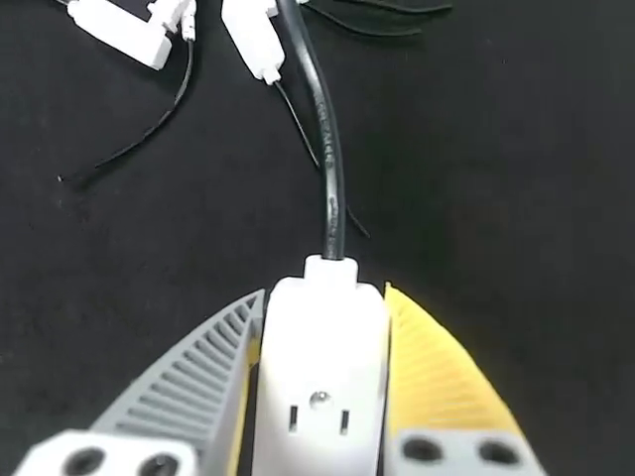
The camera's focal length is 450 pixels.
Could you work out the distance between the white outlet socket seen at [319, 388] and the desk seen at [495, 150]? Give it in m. 0.319 m
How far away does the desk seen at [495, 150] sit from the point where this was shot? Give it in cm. 37.4 cm
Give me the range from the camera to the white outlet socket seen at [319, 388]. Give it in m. 0.116 m
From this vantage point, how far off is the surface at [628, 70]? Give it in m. 0.424 m
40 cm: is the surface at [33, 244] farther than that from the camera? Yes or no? No
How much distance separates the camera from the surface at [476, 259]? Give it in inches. 14.3 in
